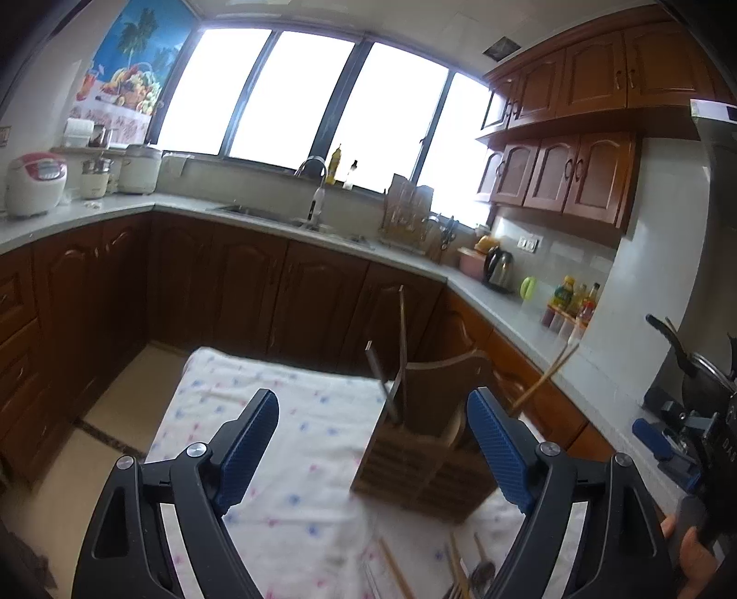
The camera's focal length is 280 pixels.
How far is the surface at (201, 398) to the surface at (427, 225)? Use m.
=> approximately 1.481 m
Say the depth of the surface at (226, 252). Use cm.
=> approximately 109.0 cm
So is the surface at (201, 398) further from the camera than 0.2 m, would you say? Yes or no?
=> yes
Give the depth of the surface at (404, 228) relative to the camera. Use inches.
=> approximately 60.0 in
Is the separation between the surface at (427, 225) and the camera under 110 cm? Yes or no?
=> no
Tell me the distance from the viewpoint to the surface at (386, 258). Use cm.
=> approximately 120.2 cm
